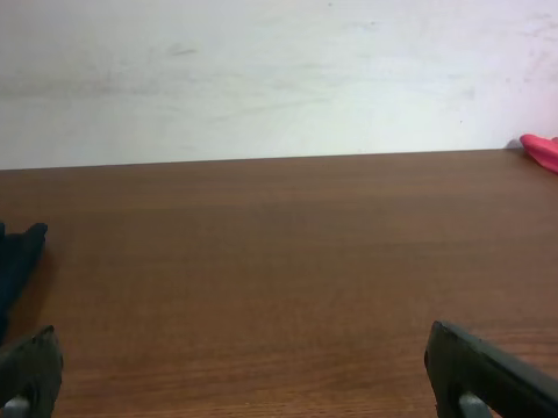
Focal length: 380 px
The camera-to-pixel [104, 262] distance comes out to 38.4 cm.
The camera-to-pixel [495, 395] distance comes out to 7.4 cm.
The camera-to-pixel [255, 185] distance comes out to 54.9 cm.
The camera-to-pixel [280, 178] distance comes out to 57.0 cm.
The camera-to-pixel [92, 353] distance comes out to 28.6 cm.
